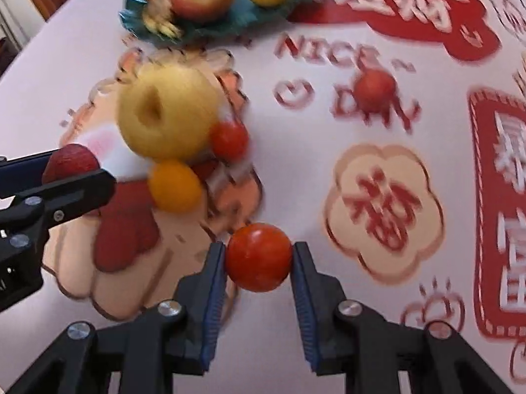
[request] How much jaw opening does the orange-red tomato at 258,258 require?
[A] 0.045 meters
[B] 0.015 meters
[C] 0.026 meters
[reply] C
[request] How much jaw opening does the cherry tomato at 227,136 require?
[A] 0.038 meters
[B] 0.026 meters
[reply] B
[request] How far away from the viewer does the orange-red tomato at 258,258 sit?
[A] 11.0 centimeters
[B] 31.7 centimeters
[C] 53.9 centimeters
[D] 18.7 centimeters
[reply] A
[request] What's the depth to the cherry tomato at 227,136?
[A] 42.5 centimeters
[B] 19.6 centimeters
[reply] B
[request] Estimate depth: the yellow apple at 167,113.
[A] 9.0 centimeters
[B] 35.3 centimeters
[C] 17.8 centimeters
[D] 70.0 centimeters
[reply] C
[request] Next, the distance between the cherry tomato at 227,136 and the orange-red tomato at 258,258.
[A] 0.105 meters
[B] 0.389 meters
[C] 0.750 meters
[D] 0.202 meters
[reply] A
